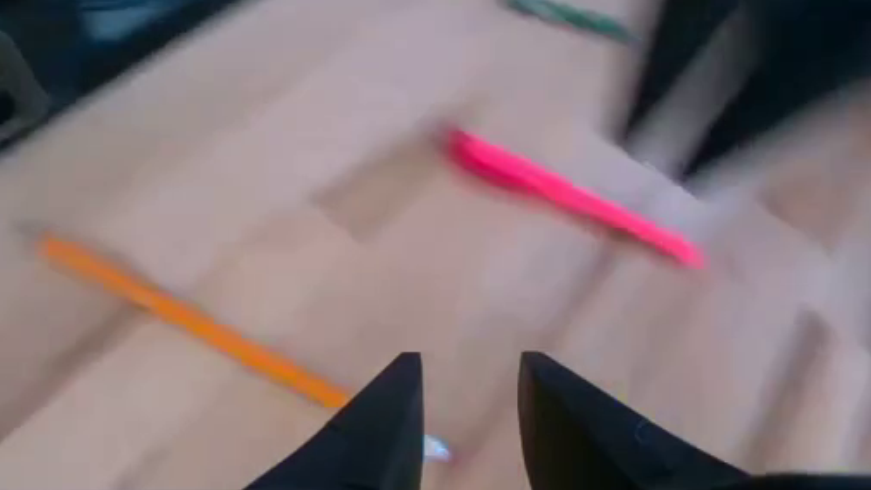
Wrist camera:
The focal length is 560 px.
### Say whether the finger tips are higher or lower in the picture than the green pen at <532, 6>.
lower

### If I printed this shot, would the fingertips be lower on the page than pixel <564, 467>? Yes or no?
no

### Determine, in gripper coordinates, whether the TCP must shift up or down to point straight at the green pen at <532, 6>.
up

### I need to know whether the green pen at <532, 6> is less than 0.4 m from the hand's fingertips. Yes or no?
yes

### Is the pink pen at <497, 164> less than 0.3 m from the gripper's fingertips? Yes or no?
yes

